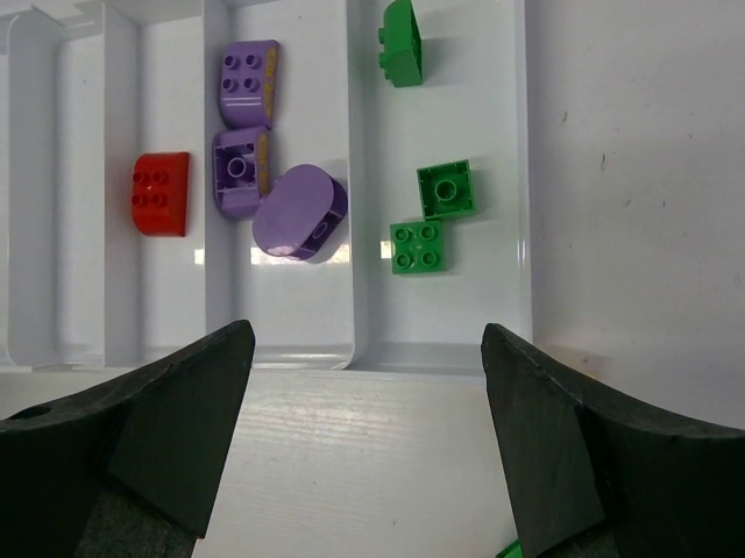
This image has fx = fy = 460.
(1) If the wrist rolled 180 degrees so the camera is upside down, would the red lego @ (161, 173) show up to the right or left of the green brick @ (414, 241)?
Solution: right
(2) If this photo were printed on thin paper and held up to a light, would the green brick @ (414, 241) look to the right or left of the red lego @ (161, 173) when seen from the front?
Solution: right
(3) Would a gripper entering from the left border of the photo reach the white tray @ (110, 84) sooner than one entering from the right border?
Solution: yes
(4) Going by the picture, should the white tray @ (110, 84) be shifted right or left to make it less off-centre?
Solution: right
